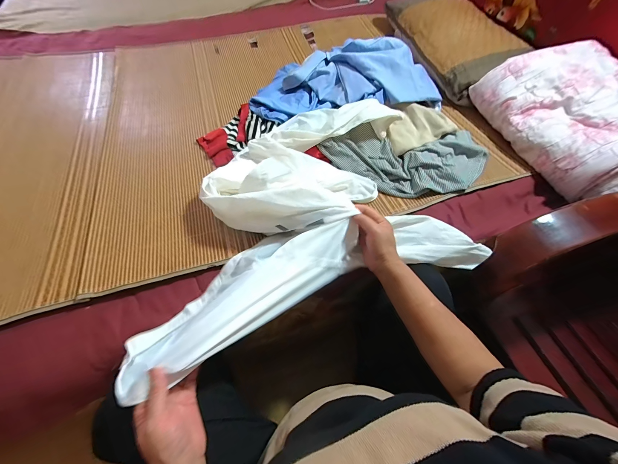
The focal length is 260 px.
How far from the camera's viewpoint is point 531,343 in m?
0.551

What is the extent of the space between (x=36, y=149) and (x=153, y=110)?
290 mm

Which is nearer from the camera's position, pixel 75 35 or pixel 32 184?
pixel 32 184

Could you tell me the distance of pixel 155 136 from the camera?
71.1 centimetres

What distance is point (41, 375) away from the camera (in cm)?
41.1

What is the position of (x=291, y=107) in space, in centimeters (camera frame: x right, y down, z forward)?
(-4.7, -34.0, 72.1)

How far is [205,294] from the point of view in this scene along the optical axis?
1.549 feet

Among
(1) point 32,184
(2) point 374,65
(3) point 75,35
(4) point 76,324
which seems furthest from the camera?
(3) point 75,35

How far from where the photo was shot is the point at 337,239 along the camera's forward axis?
46.9 cm

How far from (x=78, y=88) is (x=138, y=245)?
64.1cm

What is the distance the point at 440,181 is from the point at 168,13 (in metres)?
1.517

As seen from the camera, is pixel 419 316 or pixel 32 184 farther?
pixel 32 184

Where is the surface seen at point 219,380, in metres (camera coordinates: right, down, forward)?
(-0.164, 0.272, 0.483)

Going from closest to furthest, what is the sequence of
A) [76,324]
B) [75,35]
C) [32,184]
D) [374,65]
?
[76,324]
[32,184]
[374,65]
[75,35]

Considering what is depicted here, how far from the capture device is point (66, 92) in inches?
30.60

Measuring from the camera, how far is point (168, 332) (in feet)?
1.415

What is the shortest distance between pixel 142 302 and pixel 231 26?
120.4 centimetres

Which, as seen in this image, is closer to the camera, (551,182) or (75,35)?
(551,182)

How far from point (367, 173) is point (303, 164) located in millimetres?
154

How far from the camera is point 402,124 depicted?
2.189ft

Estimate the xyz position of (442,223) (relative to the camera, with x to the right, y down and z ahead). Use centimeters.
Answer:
(27.0, -1.7, 53.4)

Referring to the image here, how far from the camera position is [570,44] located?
72.4cm

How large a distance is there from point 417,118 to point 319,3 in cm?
94.7
